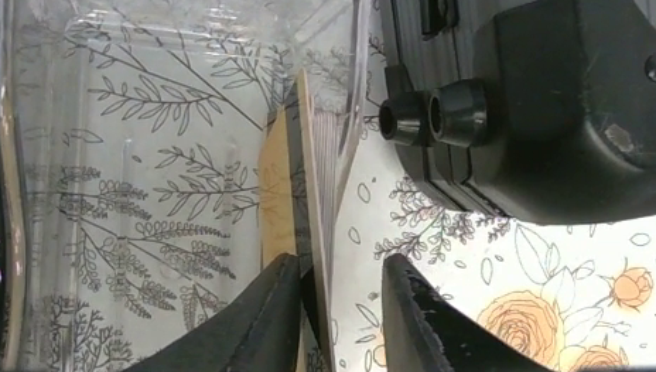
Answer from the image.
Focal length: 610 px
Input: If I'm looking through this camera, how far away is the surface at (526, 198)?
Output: 0.140 m
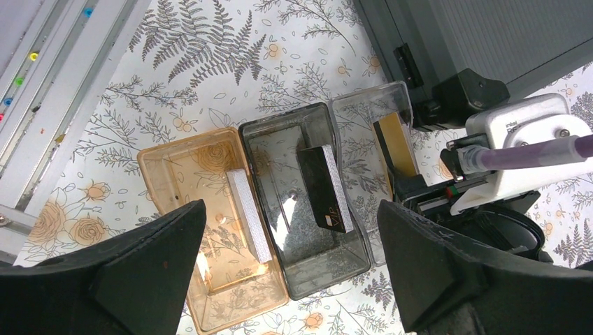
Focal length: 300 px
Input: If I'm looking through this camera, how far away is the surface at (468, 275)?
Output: 0.073 m
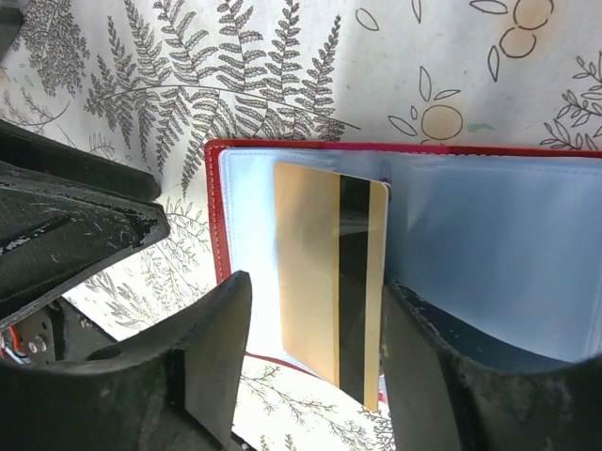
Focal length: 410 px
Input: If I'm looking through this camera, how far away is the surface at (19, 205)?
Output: 0.144 m
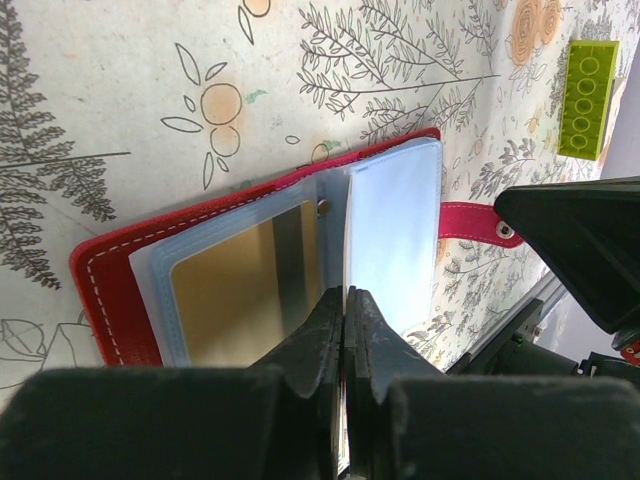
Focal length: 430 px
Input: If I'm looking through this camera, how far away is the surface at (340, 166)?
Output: 0.155 m
